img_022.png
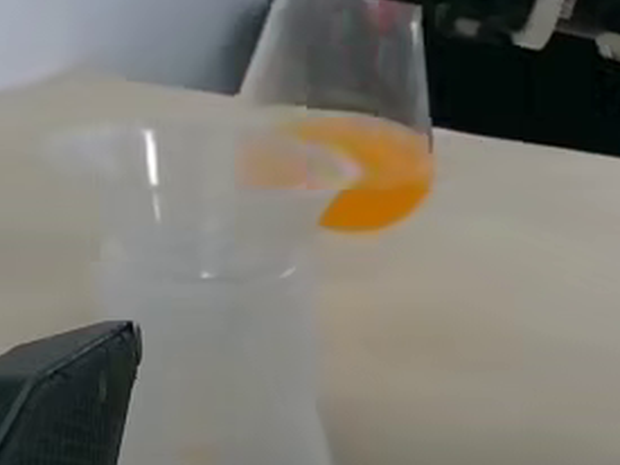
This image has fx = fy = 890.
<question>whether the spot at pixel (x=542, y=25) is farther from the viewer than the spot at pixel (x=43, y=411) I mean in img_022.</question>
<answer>Yep</answer>
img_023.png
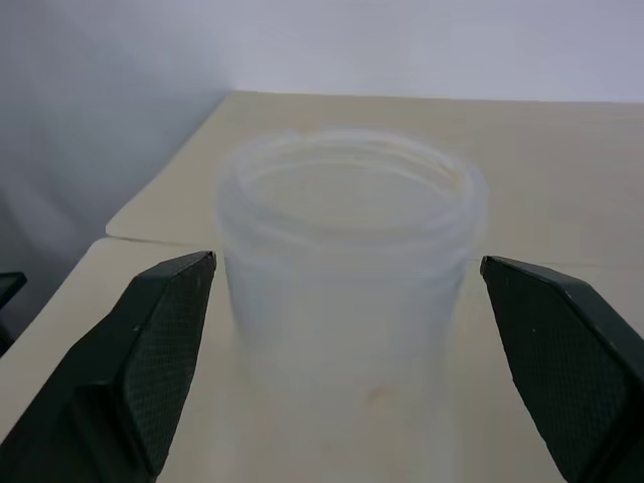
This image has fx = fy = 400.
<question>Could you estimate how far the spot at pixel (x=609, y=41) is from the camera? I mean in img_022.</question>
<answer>32.7 cm</answer>
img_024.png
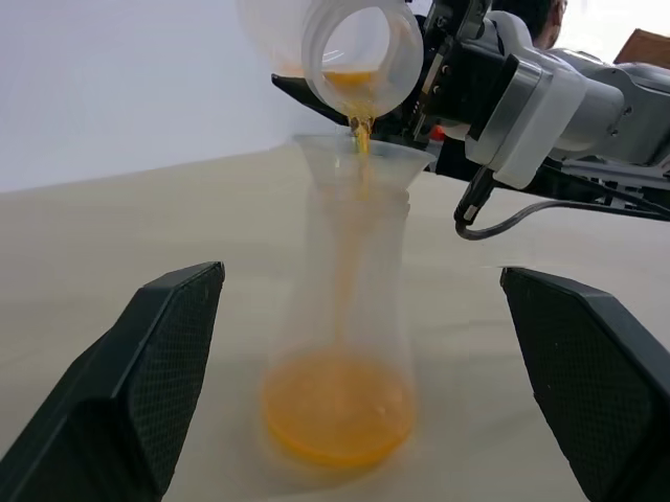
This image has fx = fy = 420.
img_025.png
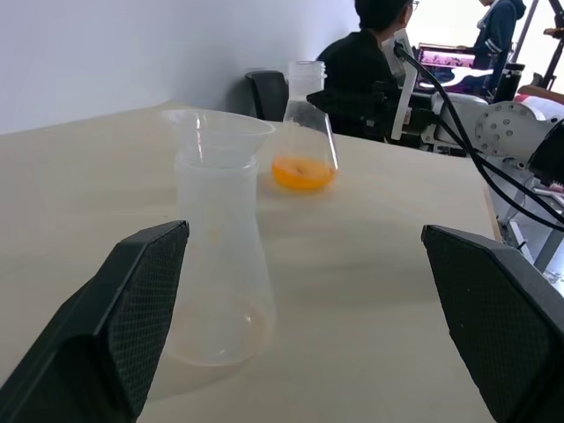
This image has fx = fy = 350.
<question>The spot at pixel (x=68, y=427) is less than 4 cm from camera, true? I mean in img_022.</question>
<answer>Nope</answer>
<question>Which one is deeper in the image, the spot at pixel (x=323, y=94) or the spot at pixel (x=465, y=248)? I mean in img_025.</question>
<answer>The spot at pixel (x=323, y=94)</answer>
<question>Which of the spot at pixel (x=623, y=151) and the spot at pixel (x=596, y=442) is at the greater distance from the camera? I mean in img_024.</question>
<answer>The spot at pixel (x=623, y=151)</answer>
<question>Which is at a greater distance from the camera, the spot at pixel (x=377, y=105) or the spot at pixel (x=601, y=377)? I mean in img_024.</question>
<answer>The spot at pixel (x=377, y=105)</answer>
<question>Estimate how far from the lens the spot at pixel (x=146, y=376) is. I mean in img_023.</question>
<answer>6.2 cm</answer>
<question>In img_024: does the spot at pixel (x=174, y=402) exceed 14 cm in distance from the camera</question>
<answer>Nope</answer>
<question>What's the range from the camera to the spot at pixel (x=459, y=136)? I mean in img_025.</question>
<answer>35.1 cm</answer>
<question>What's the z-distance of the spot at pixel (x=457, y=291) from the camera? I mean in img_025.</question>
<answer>8.2 cm</answer>
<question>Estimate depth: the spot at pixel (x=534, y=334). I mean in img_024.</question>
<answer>8.7 cm</answer>
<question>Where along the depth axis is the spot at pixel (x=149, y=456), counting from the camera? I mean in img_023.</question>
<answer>6.3 cm</answer>
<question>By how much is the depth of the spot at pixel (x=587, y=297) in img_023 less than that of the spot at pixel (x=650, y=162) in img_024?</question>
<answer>16.2 cm</answer>
